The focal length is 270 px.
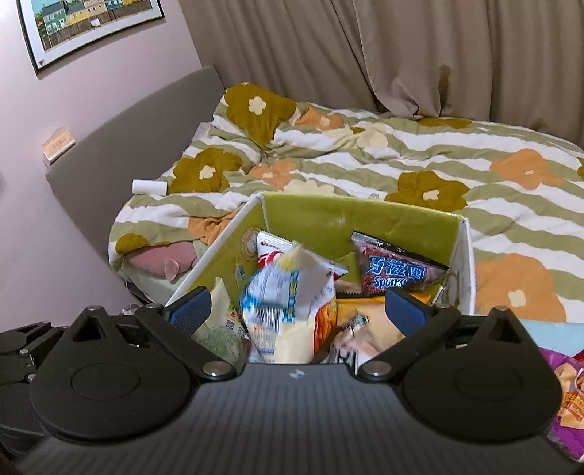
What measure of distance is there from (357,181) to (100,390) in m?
0.85

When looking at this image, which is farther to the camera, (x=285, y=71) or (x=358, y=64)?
(x=285, y=71)

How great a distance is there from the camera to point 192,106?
1228mm

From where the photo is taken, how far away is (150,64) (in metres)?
1.03

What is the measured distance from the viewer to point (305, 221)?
0.34 metres

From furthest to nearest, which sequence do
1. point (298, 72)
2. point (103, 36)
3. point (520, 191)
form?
point (298, 72) > point (103, 36) > point (520, 191)

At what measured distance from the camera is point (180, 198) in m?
0.83

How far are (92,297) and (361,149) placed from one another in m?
1.31

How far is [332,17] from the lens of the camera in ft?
3.07

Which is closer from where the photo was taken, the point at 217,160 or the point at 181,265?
the point at 181,265

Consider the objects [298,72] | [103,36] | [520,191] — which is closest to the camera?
[520,191]

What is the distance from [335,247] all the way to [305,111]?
0.93m

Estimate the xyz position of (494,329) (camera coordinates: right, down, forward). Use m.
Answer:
(0.065, 0.032, 0.067)

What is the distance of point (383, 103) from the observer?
3.385 ft

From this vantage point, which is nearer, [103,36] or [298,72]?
[103,36]

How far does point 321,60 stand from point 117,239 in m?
1.17

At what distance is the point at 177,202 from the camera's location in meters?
0.81

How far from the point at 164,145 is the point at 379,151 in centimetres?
93.5

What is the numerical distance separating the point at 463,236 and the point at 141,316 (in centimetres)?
27.6

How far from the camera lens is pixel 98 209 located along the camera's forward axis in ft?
2.91

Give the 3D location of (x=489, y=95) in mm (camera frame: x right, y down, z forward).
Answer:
(820, -573, 831)

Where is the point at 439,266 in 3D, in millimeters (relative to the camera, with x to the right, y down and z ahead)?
(151, 38, 259)

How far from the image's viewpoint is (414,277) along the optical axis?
0.27m
